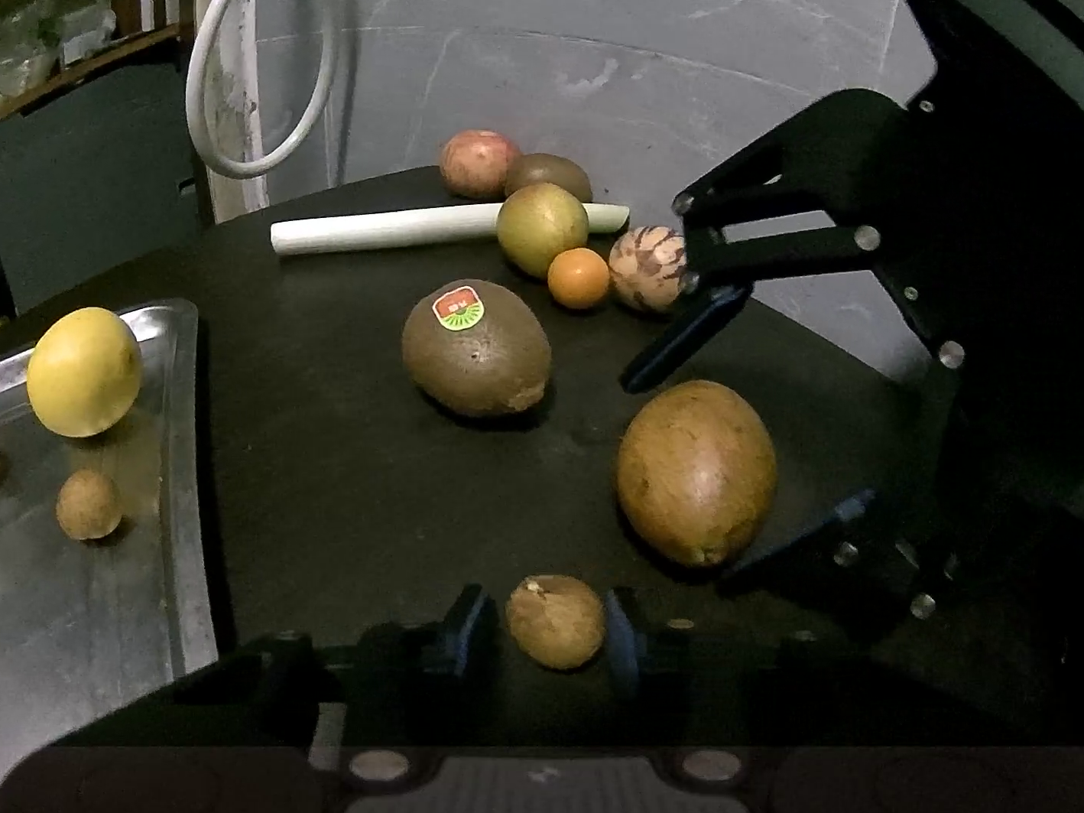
If the image is covered over from the top downward, is the yellow fruit near (84, 373) hidden before the greenish fruit near (543, 229)?
no
If two balls were rolled at equal speed straight from the camera, one to the greenish fruit near (543, 229) and one to the yellow fruit near (84, 373), which object would be hit later, the greenish fruit near (543, 229) or the yellow fruit near (84, 373)?
the greenish fruit
Reading the image from left to right, which do you come to first, the striped fruit near (648, 270) or the stickered kiwi?
the stickered kiwi
Which way should the yellow fruit near (84, 373) slide to reach the nearer side edge of the photo, right or left?
left
Would cropping away the right half of this picture keep the yellow fruit near (84, 373) in view?
yes
